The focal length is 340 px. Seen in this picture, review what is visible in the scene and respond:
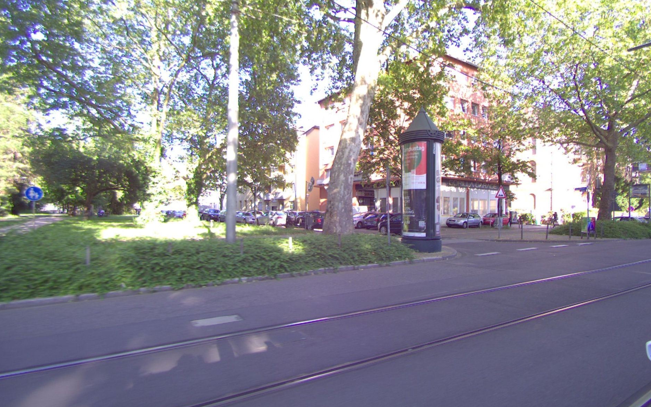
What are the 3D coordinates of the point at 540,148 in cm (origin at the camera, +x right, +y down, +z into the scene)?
(2944, -719, 4672)

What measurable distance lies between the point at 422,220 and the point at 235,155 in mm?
6999

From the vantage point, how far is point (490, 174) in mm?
37351

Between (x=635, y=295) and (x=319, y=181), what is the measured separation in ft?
133

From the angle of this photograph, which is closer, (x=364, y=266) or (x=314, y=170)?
(x=364, y=266)

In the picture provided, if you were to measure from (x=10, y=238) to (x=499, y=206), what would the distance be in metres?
33.7

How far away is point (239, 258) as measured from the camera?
27.8 ft

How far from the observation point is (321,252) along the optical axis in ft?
31.4

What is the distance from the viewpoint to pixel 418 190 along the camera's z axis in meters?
12.7

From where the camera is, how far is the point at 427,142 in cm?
1271

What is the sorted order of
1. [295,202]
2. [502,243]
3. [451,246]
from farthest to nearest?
1. [295,202]
2. [502,243]
3. [451,246]

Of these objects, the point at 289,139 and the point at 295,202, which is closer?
the point at 289,139

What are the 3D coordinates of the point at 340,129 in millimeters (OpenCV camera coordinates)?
(556, -2645, 12690)

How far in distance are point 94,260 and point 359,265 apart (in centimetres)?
626

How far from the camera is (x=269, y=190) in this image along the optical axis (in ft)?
195

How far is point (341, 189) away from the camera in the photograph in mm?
12146

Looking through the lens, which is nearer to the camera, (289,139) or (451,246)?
(451,246)

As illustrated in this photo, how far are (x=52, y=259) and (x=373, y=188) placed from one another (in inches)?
1322

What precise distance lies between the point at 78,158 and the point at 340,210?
34.6 metres

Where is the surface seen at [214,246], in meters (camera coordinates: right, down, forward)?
(-2.78, 1.05, 8.65)

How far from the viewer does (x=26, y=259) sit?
6.75 meters

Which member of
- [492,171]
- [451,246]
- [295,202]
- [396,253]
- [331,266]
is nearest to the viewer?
[331,266]

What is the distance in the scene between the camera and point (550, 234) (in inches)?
819
